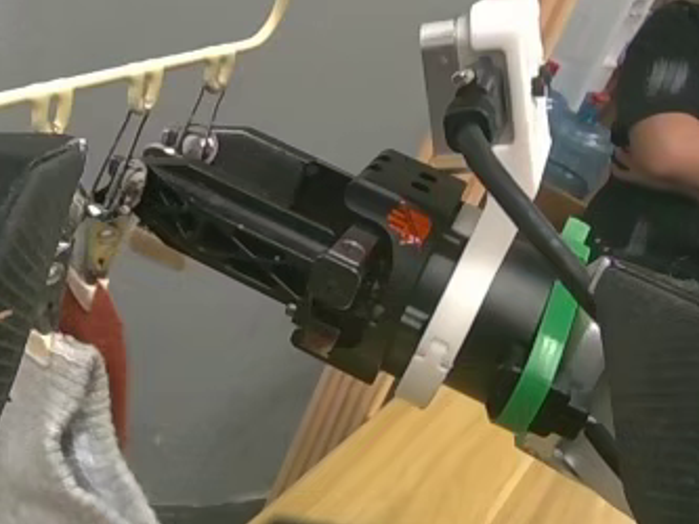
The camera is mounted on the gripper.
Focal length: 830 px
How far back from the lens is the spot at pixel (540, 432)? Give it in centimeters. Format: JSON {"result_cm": 24.2}
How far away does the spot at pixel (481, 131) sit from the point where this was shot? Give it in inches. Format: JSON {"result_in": 7.6}
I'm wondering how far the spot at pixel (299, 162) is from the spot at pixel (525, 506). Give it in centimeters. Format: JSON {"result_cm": 32.1}
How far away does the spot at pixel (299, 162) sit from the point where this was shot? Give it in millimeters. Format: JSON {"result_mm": 246}
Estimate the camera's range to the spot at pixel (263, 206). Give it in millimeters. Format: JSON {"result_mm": 233}
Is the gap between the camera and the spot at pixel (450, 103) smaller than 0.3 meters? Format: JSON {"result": true}
